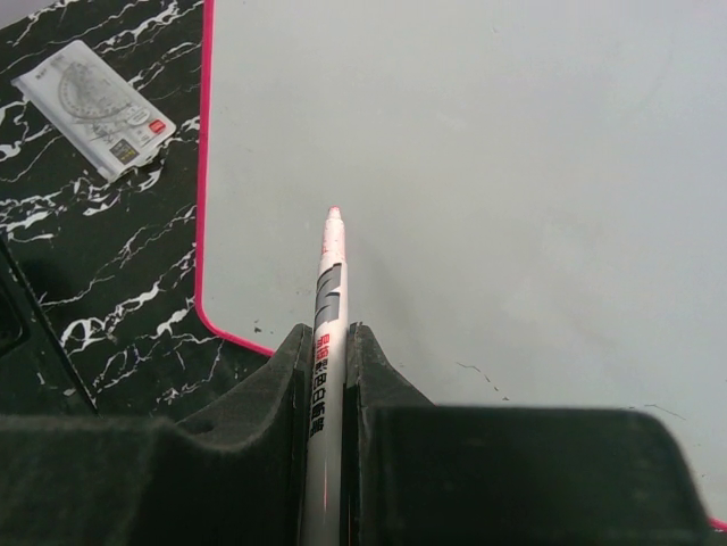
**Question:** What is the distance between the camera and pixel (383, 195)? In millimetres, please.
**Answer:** roughly 291 mm

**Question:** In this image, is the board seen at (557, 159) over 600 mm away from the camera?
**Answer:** no

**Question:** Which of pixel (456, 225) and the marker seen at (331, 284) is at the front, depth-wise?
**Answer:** the marker seen at (331, 284)

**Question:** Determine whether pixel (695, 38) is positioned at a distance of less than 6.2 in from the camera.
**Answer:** no

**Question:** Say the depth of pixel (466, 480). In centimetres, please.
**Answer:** roughly 3.1 cm

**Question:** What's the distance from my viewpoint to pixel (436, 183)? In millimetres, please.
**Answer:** roughly 278 mm

